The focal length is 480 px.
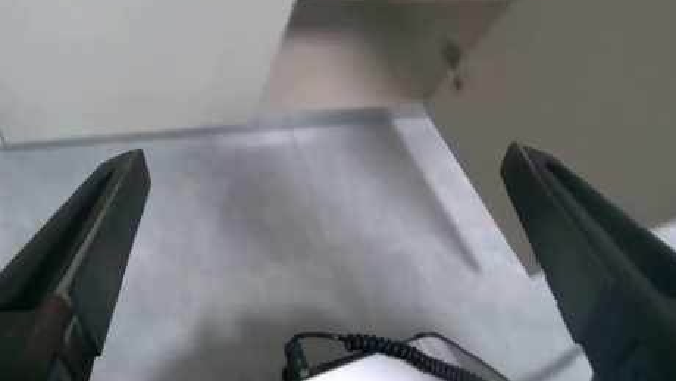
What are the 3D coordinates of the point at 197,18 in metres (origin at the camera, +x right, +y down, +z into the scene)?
(-0.174, -0.212, 0.572)

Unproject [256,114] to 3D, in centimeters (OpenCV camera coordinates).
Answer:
(-14.5, -13.4, 82.4)

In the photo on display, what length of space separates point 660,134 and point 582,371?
0.572 m

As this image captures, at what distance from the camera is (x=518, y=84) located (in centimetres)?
82.0

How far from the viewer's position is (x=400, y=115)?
1.136 metres

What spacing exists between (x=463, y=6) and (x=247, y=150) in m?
0.484

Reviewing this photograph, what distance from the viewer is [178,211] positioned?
846mm

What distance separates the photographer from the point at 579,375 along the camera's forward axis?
1.014 metres

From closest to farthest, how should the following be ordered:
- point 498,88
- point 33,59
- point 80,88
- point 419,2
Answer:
point 33,59, point 80,88, point 498,88, point 419,2

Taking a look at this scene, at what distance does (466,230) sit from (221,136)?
558mm

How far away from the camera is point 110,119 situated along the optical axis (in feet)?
2.279

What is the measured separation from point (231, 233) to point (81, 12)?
466 mm

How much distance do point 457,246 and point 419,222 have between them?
0.313ft

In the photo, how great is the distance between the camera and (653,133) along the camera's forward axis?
670 mm

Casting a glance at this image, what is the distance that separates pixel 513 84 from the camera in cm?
82.8

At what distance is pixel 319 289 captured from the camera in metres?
0.886

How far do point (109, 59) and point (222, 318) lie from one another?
0.450 m

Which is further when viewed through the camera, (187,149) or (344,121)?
(344,121)

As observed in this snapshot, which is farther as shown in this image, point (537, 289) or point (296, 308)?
point (537, 289)

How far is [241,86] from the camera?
2.395ft

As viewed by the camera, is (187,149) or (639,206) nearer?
(639,206)

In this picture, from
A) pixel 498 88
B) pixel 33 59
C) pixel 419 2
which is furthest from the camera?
pixel 419 2

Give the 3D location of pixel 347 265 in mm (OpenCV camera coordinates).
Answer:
(14, 142, 927)
